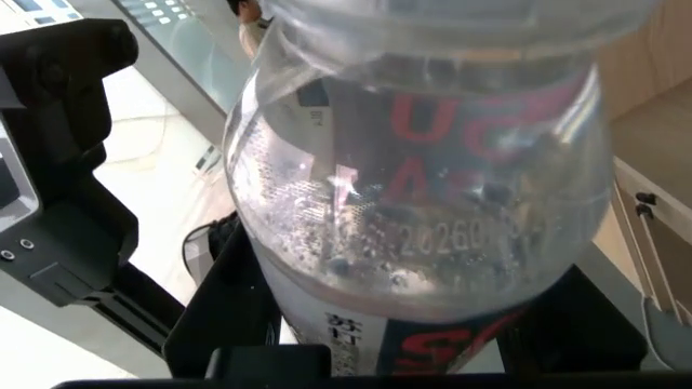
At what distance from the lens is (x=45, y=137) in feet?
0.606

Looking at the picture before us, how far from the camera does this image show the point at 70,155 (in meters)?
0.204

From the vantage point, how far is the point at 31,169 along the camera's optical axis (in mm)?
187

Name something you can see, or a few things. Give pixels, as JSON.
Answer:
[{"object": "bottle", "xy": [421, 162]}]

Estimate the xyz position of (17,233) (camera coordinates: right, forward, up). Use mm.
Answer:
(-201, 217, -28)

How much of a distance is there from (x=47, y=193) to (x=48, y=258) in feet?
0.191

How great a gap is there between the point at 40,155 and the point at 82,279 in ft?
0.334

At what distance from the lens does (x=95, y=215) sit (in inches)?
9.30

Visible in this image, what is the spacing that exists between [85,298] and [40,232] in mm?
70

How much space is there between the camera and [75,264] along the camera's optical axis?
23.7cm

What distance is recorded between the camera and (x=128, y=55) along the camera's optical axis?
21.0cm

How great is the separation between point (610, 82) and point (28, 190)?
2.653 ft

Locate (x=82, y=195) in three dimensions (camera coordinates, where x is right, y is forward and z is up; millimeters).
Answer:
(-169, 229, -4)

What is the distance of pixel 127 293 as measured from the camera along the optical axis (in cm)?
27.0

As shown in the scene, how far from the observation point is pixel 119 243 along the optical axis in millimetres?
249
